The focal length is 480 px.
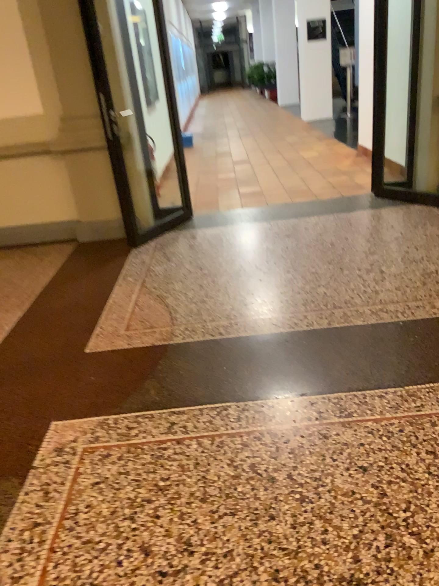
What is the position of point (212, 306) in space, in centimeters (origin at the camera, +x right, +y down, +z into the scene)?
(-3, 12, 287)

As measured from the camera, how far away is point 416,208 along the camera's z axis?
13.5ft

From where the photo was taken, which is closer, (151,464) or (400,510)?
(400,510)

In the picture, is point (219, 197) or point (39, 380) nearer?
point (39, 380)

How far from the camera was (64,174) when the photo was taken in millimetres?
4309

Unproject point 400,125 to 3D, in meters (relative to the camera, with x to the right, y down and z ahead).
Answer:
(1.72, -1.52, 4.59)

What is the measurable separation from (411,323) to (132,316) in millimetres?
1541

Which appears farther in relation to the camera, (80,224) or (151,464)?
(80,224)

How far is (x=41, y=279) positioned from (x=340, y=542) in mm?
2868

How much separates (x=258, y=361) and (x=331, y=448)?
63 centimetres

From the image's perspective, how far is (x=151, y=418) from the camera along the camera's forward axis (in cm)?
200

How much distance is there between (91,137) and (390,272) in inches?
106

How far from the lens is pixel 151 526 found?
1.53 m

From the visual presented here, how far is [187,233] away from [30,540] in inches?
115

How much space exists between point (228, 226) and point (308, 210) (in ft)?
2.48

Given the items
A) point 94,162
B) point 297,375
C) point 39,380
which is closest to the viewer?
point 297,375

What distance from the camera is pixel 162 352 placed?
2.45m

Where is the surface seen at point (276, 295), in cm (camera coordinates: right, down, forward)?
(35, 5, 291)

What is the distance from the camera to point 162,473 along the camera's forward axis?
1.72m

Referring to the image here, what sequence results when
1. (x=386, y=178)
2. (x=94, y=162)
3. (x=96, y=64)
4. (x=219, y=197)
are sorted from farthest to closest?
(x=219, y=197), (x=386, y=178), (x=94, y=162), (x=96, y=64)

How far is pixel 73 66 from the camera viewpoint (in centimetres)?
392

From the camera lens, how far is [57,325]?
113 inches

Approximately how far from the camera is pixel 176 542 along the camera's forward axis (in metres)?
1.47
